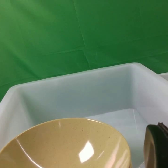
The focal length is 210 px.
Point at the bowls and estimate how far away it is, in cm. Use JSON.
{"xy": [64, 144], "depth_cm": 43.3}
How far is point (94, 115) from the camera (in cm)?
69.3
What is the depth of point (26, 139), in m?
0.415
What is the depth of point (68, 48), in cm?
66.4
